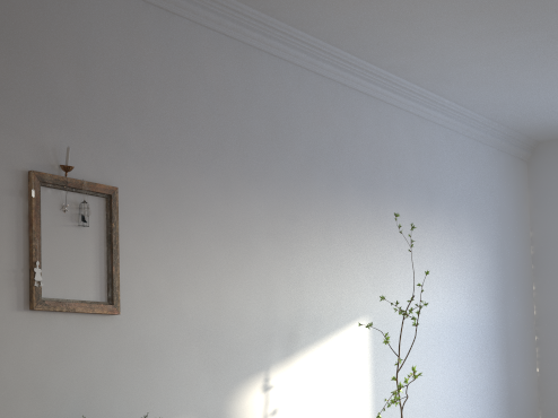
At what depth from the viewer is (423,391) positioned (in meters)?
5.38

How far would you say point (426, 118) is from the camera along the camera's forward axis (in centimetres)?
576

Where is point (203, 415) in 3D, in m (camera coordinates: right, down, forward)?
(-0.30, 0.82, 3.95)

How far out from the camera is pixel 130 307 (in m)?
3.71

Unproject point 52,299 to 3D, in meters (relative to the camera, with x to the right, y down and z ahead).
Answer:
(-0.76, 0.31, 3.41)

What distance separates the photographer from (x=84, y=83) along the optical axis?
12.1 feet

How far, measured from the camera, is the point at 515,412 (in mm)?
6304

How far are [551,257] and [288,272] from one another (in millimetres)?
2835

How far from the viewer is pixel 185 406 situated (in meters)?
3.87

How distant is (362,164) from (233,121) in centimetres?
103

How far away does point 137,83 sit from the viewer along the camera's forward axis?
12.8ft

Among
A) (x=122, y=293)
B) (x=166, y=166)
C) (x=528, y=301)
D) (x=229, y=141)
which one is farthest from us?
(x=528, y=301)

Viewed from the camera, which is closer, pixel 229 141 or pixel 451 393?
pixel 229 141

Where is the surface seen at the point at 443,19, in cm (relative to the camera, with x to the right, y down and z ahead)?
(74, -84, 458)

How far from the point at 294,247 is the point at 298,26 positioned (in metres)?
1.00

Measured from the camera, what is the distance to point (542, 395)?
6614 millimetres

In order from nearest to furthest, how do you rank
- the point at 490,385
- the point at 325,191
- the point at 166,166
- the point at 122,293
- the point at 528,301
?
the point at 122,293
the point at 166,166
the point at 325,191
the point at 490,385
the point at 528,301

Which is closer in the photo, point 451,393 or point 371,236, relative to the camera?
point 371,236

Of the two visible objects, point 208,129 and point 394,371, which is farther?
point 394,371

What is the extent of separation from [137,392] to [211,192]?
3.05 ft

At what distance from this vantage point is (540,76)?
542cm

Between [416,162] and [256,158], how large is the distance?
146 cm

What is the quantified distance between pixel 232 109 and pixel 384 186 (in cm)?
126
